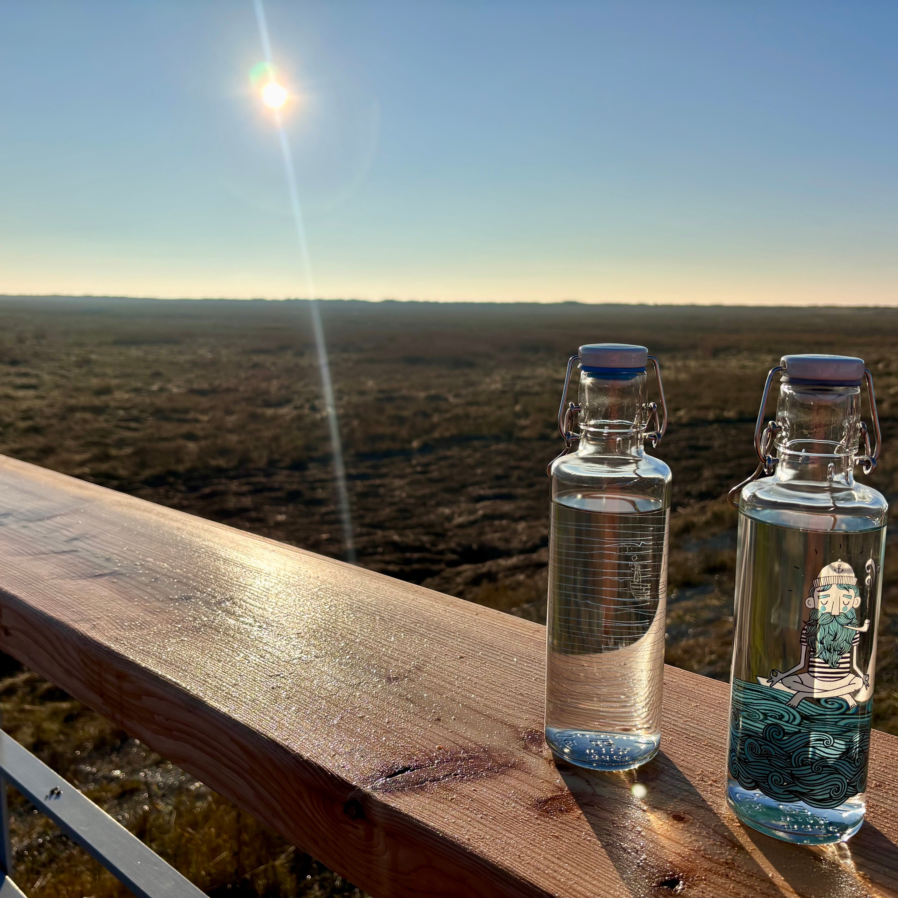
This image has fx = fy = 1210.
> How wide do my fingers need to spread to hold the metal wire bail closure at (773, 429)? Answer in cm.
6.9 centimeters
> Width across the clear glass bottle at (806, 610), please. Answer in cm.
6.8 centimeters
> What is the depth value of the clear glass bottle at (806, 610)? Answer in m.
0.574 meters
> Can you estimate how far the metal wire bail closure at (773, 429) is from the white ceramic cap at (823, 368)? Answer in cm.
6.1 centimeters
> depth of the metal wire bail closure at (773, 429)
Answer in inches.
24.4 inches
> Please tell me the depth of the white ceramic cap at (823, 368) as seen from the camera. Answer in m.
0.567 meters
